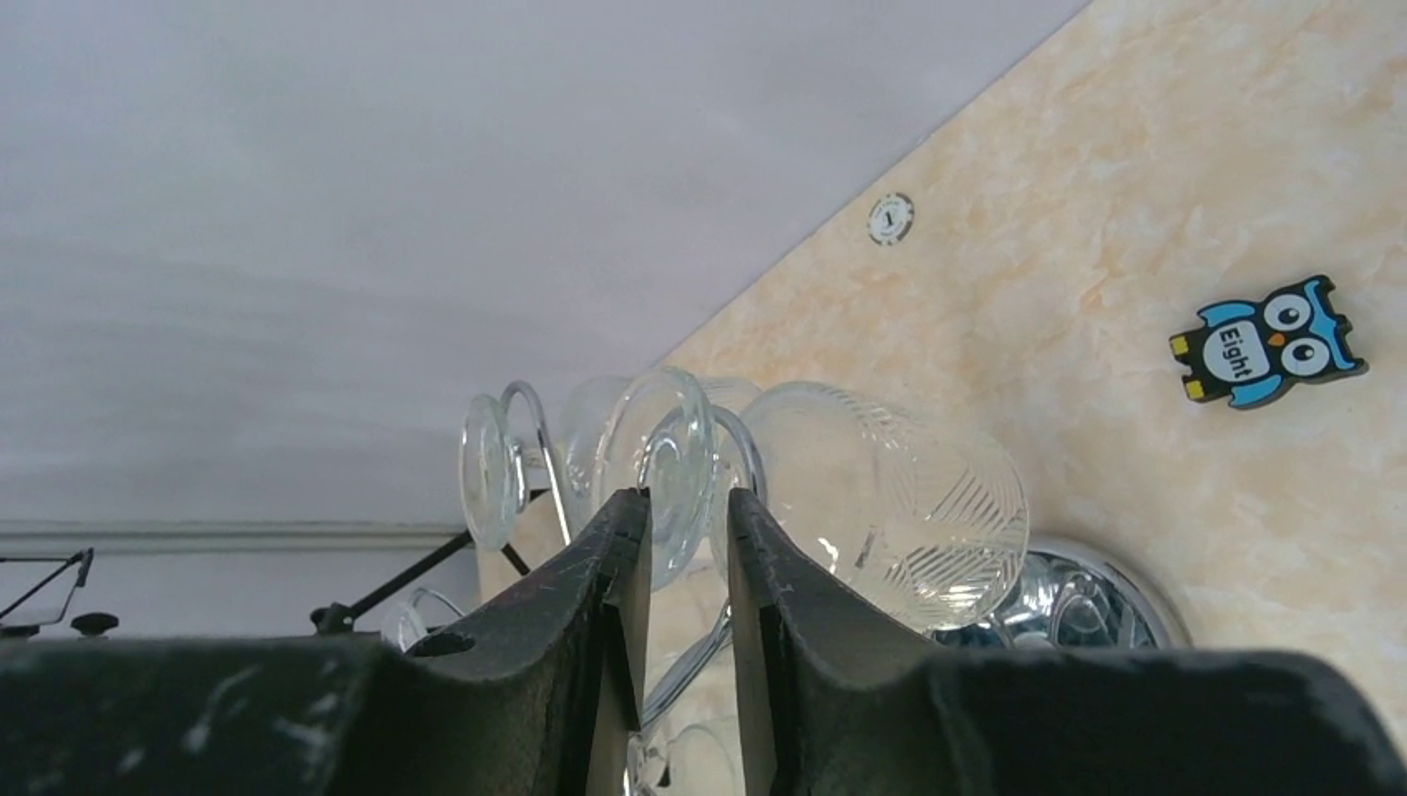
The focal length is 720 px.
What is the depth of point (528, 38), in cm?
40.1
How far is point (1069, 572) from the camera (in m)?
0.400
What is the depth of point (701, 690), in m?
0.643
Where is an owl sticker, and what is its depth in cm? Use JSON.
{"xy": [1263, 347], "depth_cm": 34.7}
